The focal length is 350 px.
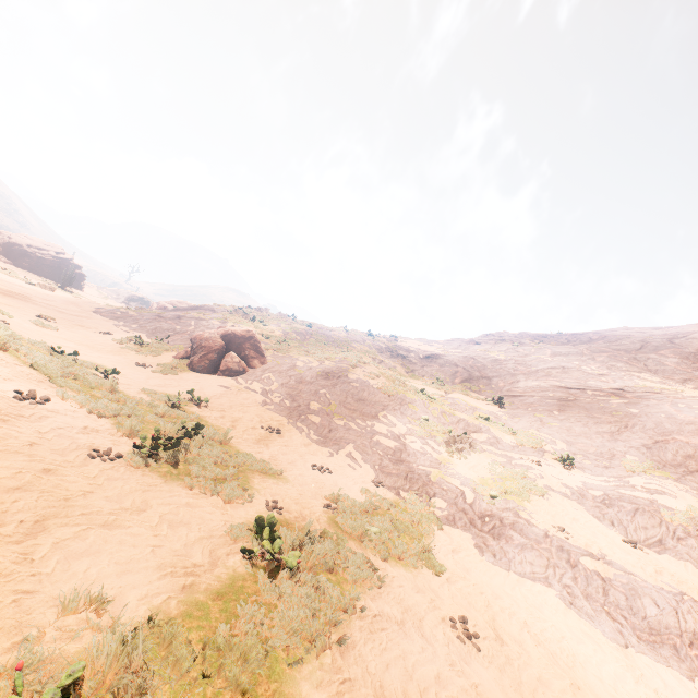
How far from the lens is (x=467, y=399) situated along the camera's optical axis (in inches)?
772

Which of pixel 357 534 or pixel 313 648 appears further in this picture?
pixel 357 534

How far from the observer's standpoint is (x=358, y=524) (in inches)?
293

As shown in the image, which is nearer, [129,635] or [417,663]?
[129,635]

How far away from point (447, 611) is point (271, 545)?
10.4 feet

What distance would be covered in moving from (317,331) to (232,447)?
19170 millimetres

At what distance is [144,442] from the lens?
22.2 ft

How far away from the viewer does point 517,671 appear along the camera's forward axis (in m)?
4.95

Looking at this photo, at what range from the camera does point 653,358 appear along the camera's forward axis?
87.7ft

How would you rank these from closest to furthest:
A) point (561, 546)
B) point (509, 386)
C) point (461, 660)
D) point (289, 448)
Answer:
point (461, 660) → point (561, 546) → point (289, 448) → point (509, 386)

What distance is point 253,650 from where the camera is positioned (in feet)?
11.1

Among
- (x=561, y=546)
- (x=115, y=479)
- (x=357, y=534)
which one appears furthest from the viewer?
(x=561, y=546)

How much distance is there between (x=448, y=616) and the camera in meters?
5.57

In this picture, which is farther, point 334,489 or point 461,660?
point 334,489

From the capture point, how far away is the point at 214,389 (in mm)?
14445

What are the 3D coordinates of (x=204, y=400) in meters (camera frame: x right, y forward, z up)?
(-5.07, 12.25, -1.82)

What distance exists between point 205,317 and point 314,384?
12397 mm

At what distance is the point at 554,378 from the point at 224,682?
2567 cm

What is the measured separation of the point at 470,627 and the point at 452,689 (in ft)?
5.47

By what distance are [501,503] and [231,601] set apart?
8137 millimetres

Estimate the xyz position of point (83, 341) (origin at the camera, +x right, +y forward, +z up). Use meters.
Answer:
(-11.63, 15.28, 0.31)

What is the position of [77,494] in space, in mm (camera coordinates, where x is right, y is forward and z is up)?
(-3604, 4641, -1936)

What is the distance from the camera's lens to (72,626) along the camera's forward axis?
2.93m
